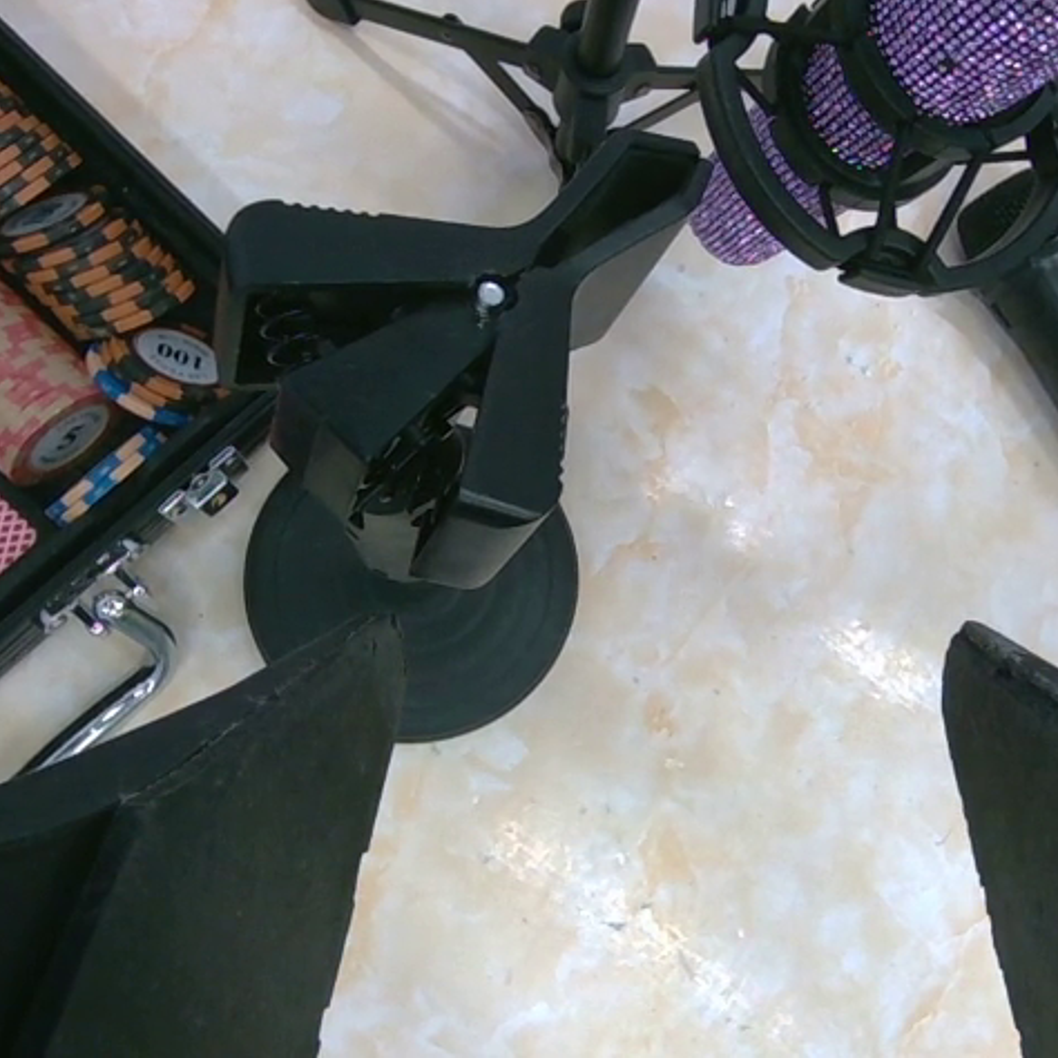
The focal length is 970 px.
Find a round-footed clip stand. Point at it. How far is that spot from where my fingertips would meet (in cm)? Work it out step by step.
Where the fingertips would meet: pixel (662, 648), depth: about 14.9 cm
Round-footed clip stand: pixel (485, 635), depth: about 32.2 cm
Ahead = object depth - fingertip depth = 32.2 - 14.9 = 17.3 cm
Right of the fingertips: about -5.9 cm
Down from the fingertips: about 1.8 cm
Total distance = sqrt(ahead^2 + right^2 + down^2) = sqrt(17.3^2 + (-5.9)^2 + 1.8^2) = 18.4 cm
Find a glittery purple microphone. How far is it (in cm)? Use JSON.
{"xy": [978, 43], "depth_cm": 17.2}
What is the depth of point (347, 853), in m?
0.126
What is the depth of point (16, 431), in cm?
27.0
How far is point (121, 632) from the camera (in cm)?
28.7
